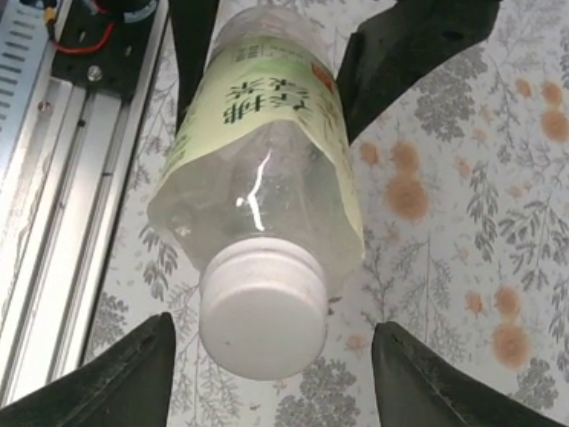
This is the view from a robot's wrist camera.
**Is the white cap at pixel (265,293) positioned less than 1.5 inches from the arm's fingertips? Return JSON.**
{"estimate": true}

